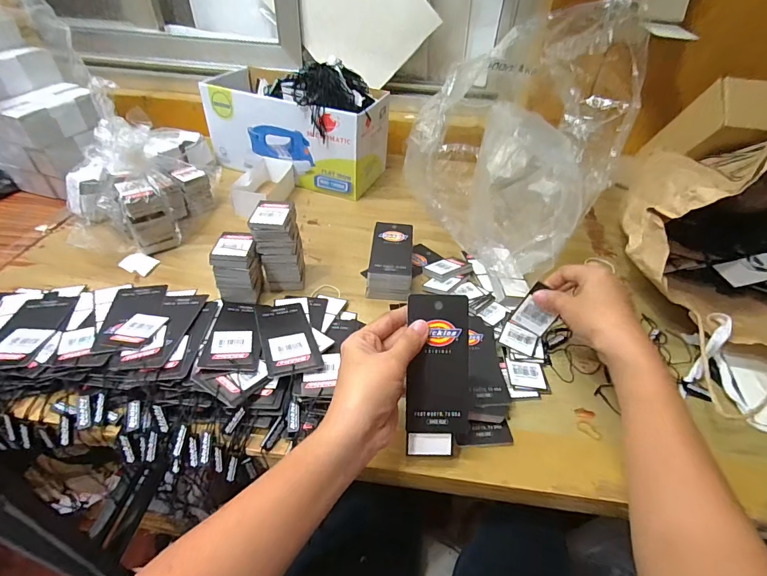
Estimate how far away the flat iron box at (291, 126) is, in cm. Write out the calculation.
Edges: (203, 112), (387, 149)
Actual span ~ 31.0 cm
Span in the image = sqrt((387 - 203)**2 + (149 - 112)**2) = 188 px
Focal length ~ 400 px
Depth = focal length * actual span / span in the image = 400 * 31.0 / 188 = 66.0 cm
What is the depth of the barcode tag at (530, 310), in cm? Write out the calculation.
Edges: (548, 286), (518, 326)
Actual span ~ 5.0 cm
Span in the image = sqrt((548 - 518)**2 + (326 - 286)**2) = 50 px
Depth = focal length * actual span / span in the image = 400 * 5.0 / 50 = 40.0 cm
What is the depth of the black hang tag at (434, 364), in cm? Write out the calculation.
Edges: (437, 294), (437, 433)
Actual span ~ 11.1 cm
Span in the image = 433 - 294 = 139 px
Depth = focal length * actual span / span in the image = 400 * 11.1 / 139 = 31.9 cm
